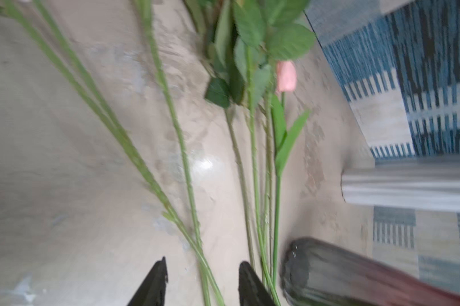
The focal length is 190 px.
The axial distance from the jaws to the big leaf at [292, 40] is 16.9 centimetres.
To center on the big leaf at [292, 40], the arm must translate right.
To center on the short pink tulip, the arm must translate right.
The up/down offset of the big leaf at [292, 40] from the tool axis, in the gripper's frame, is 10.7 centimetres up.
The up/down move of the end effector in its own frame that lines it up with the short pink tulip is 7.5 centimetres up.
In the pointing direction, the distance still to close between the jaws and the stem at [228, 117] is 16.4 centimetres.
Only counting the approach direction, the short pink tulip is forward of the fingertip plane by 23.1 centimetres.
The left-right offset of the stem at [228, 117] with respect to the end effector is 2.7 centimetres right.
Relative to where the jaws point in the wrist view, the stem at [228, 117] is 3.3 centimetres up.
